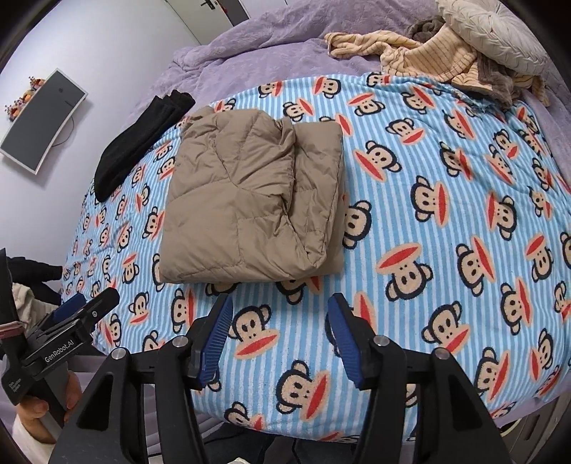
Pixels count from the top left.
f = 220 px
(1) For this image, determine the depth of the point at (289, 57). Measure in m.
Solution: about 0.486 m
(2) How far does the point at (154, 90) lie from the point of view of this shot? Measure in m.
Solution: about 0.754 m
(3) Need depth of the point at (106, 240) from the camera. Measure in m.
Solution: about 0.495 m
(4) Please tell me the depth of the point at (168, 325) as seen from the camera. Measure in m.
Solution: about 0.328 m
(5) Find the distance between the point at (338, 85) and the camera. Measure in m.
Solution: about 0.375 m
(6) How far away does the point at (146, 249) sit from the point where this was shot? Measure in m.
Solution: about 0.406 m
